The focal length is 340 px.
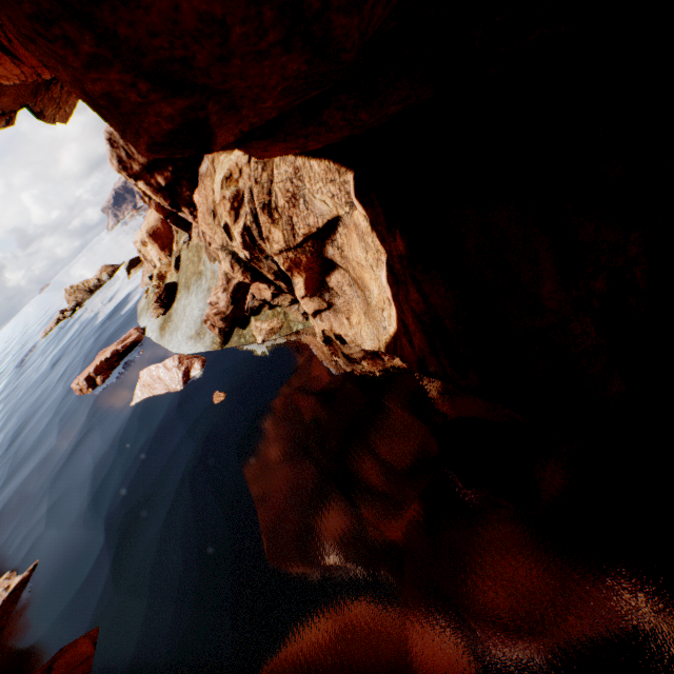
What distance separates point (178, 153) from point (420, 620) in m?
5.61

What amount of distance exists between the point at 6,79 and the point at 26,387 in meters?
25.9

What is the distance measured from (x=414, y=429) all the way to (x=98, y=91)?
527 centimetres

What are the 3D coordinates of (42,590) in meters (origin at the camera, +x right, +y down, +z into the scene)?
(-7.64, 6.58, 8.75)

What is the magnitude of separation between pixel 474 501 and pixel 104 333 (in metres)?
27.7

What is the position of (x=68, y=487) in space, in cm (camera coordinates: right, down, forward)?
(-933, 522, 1173)

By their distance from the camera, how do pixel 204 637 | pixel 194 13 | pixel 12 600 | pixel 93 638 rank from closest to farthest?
1. pixel 194 13
2. pixel 204 637
3. pixel 93 638
4. pixel 12 600

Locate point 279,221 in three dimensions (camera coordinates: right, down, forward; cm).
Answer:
(-111, -222, 649)

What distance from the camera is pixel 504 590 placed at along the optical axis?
3564 millimetres

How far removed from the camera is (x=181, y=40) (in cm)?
217

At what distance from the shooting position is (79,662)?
633cm

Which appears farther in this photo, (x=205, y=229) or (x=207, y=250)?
(x=207, y=250)

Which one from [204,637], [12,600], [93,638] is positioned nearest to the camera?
[204,637]

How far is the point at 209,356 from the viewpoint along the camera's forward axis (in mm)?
11547

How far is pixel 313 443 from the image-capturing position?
6367 millimetres

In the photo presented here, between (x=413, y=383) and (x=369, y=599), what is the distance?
10.3 ft

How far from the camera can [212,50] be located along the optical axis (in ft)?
7.33

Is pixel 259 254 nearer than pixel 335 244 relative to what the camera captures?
No

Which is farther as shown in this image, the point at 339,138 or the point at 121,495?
the point at 121,495

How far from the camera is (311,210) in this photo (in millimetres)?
6188

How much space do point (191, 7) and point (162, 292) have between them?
589 inches

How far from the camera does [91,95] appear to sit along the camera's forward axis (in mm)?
2592

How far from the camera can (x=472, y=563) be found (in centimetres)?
386
